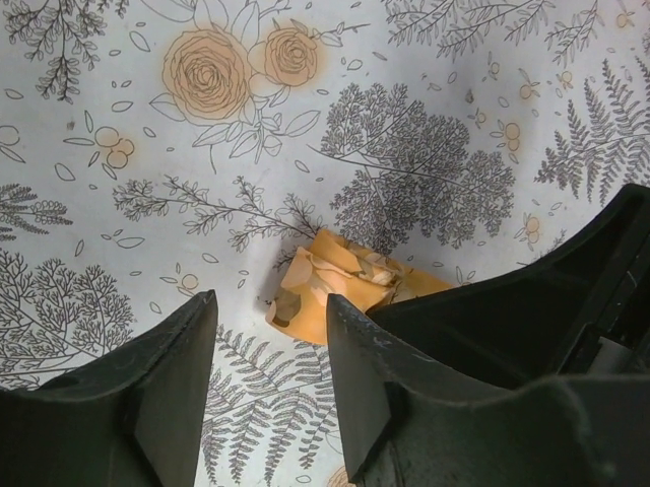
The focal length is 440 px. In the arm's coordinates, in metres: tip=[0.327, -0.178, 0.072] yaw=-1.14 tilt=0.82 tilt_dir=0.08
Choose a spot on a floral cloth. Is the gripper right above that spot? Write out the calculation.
Floral cloth: at (106, 149)
Spot straight below the gripper: (223, 273)
Error right in the image ≈ -0.050 m
Error up in the image ≈ 0.055 m
Image right, in the arm's axes = (cos(yaw), sin(yaw)) = (cos(-1.14), sin(-1.14)) = (0.418, -0.909)
Image up, in the arm's axes = (-sin(yaw), cos(yaw)) = (0.909, 0.418)
Move = error right · image right + error up · image up = -0.050 · (0.418, -0.909) + 0.055 · (0.909, 0.418) = (0.029, 0.068) m
Target = tip + move = (0.327, -0.178) + (0.029, 0.068) = (0.356, -0.110) m
Length of the move = √(0.029² + 0.068²) = 0.074 m
Lined up (within 0.02 m)? 0.074 ≥ 0.02, so no
